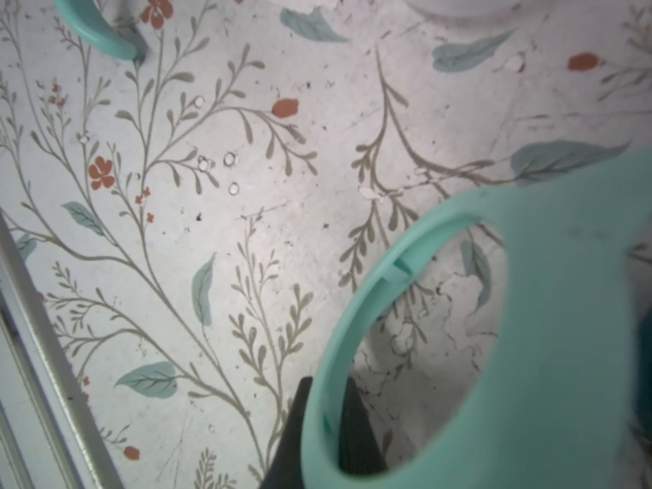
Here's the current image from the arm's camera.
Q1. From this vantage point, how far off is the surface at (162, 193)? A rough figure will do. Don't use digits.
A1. twelve centimetres

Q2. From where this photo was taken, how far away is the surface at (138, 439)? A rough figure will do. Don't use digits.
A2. twelve centimetres

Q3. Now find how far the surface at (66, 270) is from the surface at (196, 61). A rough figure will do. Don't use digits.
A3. eleven centimetres

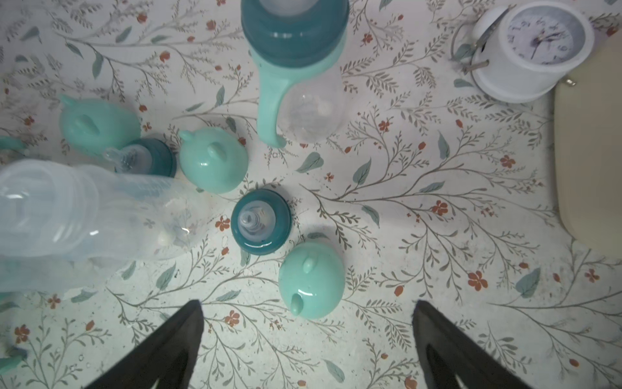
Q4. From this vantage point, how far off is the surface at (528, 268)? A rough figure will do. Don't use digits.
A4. twenty-two centimetres

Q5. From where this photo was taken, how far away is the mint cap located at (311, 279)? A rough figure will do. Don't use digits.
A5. nineteen centimetres

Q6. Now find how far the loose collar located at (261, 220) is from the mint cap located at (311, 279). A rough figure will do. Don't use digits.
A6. eight centimetres

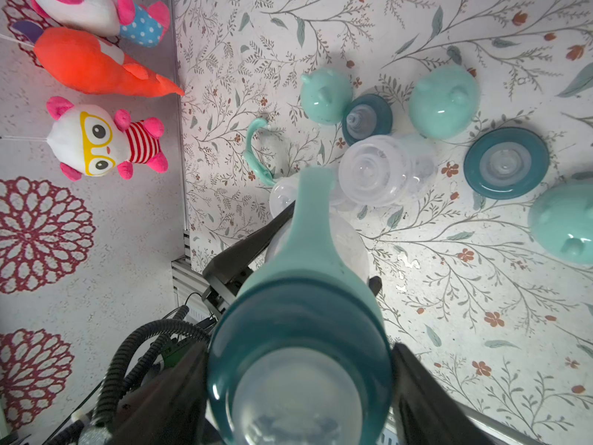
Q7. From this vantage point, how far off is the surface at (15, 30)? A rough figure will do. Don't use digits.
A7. forty-three centimetres

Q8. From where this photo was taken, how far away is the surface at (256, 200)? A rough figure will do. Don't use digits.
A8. forty-nine centimetres

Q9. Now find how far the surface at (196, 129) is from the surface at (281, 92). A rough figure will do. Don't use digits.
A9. twenty-five centimetres

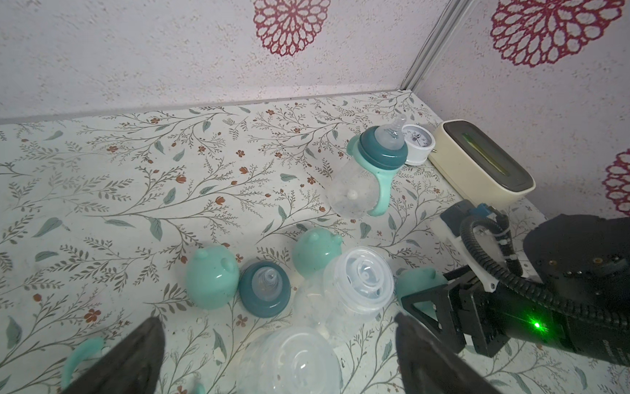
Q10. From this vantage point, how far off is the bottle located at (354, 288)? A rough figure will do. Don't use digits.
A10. twenty-one centimetres

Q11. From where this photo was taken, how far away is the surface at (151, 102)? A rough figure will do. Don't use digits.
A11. forty-five centimetres

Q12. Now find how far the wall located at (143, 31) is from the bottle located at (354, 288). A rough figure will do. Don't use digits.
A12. forty-nine centimetres

